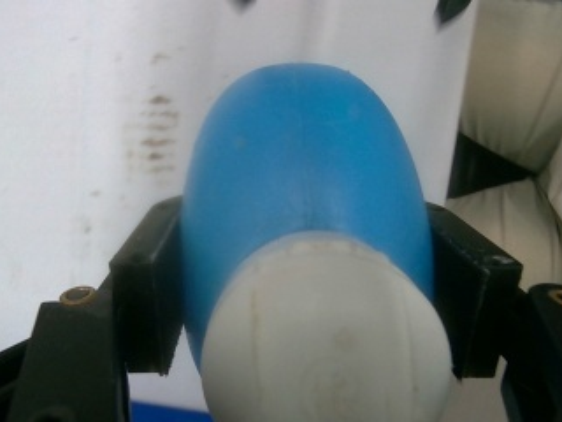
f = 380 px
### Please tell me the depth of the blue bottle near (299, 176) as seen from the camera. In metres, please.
0.077 metres

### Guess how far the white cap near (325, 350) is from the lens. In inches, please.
2.2 inches

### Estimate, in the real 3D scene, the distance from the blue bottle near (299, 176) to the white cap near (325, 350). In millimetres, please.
35 millimetres

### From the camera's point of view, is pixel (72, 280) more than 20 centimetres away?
Yep

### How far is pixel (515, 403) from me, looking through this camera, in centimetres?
7.4 centimetres

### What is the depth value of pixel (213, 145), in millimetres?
88 millimetres

